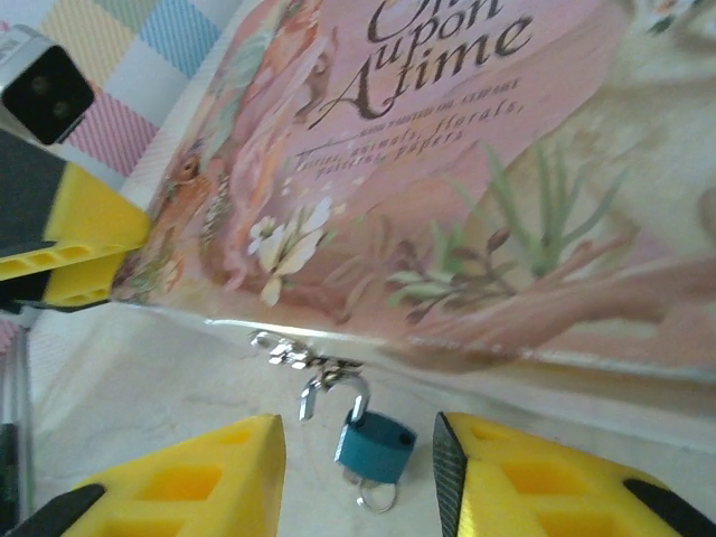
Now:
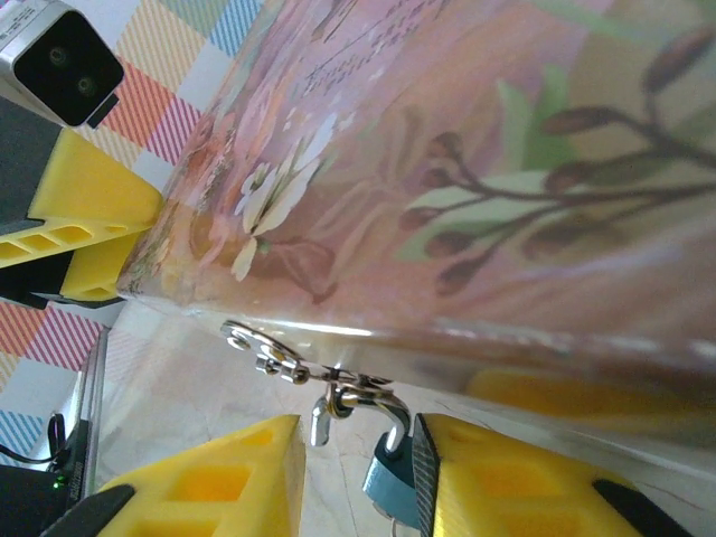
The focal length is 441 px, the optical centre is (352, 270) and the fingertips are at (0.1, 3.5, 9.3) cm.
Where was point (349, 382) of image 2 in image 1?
[331, 367]
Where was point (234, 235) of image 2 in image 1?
[254, 271]
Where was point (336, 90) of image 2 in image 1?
[326, 178]
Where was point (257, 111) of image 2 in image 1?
[250, 167]
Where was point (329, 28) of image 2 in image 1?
[311, 118]
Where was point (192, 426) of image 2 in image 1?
[152, 417]
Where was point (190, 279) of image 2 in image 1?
[217, 299]
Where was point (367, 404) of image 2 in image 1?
[342, 382]
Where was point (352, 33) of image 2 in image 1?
[333, 134]
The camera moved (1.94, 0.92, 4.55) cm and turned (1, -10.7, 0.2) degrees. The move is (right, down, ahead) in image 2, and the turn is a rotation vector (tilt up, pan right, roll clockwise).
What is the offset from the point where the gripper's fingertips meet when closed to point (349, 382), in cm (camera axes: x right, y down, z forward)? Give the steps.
Same point in image 1: (331, 367)
Lens distortion: small
With the camera's turn undone = (331, 367) rotated by (-1, 10.7, -0.2) degrees = (414, 376)
Shift in x = 414 − 349 = 65 px
Pixels from centre = 414 − 352 = 62 px
Depth = (focal length × move right − pixels from centre × move ahead) ÷ shift = (441 × 1.94 − 62 × 4.55) ÷ 65 = (855.54 − 282.1) ÷ 65 = 573.44 ÷ 65 = 8.8 cm
Right of the camera = (x − centre x) × depth ÷ focal length = (349 − 352) × 8.8 ÷ 441 = -0.1 cm
Down from the camera = (y − centre y) × depth ÷ focal length = (382 − 270) × 8.8 ÷ 441 = 2.2 cm
Offset = (right, down, depth) − fingertips = (-0.1, 2.2, 8.8) − (0.1, 3.5, 9.3) = (-0.2, -1.3, -0.5) cm
Between the fingers? maybe
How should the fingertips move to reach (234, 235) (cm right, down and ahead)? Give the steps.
Same point in image 1: (254, 271)
Lens distortion: small
With the camera's turn undone = (254, 271) rotated by (-1, 10.7, -0.2) degrees = (338, 279)
Shift in x = 338 − 234 = 104 px
Pixels from centre = 338 − 352 = -14 px
Depth = (focal length × move right − pixels from centre × move ahead) ÷ shift = (441 × 1.94 − (-14) × 4.55) ÷ 104 = (855.54 − (-63.7)) ÷ 104 = 919.24 ÷ 104 = 8.8 cm
Right of the camera = (x − centre x) × depth ÷ focal length = (234 − 352) × 8.8 ÷ 441 = -2.4 cm
Down from the camera = (y − centre y) × depth ÷ focal length = (235 − 270) × 8.8 ÷ 441 = -0.7 cm
Offset = (right, down, depth) − fingertips = (-2.4, -0.7, 8.8) − (0.1, 3.5, 9.3) = (-2.5, -4.2, -0.5) cm
Between the fingers? no
